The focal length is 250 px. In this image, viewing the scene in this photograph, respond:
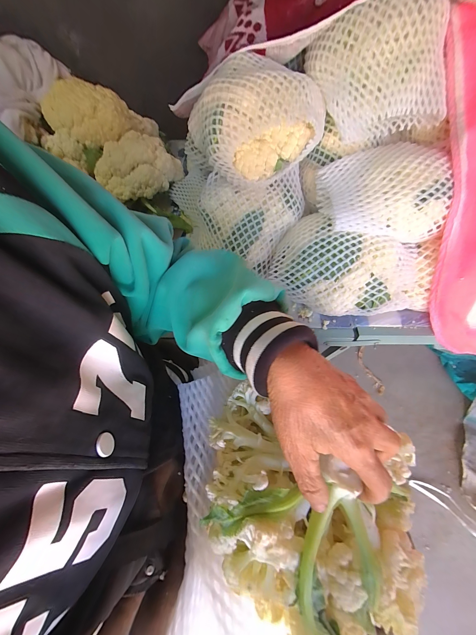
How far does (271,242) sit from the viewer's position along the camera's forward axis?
48.1cm

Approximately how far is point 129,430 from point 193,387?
10.2cm

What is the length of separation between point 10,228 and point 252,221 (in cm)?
37.1

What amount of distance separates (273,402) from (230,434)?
0.255ft

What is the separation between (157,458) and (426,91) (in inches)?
23.42

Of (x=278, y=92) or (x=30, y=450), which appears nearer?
(x=30, y=450)

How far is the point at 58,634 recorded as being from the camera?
21.1 cm

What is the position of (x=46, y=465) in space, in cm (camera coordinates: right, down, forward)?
(-11.2, 8.6, 14.3)

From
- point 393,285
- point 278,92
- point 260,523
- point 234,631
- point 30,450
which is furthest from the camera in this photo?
point 393,285

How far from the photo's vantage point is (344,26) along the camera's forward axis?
13.07 inches

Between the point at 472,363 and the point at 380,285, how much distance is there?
68.4 centimetres

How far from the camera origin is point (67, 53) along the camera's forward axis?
2.491 feet

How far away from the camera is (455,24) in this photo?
359 millimetres

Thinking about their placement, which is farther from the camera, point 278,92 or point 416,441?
point 416,441

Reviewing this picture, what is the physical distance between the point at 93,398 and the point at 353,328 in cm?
43.8

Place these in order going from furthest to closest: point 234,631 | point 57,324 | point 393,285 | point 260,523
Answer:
point 393,285
point 234,631
point 260,523
point 57,324

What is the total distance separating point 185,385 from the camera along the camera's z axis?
1.012 feet

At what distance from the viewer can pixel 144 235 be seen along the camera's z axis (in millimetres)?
222

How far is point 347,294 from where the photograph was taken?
0.411m

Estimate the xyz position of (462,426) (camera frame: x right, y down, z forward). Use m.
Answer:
(0.668, 0.323, 0.733)

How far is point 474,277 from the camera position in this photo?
39.2cm

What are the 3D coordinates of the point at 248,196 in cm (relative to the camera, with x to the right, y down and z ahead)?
(2.0, -22.2, 45.2)

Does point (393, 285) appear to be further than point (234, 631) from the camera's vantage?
Yes
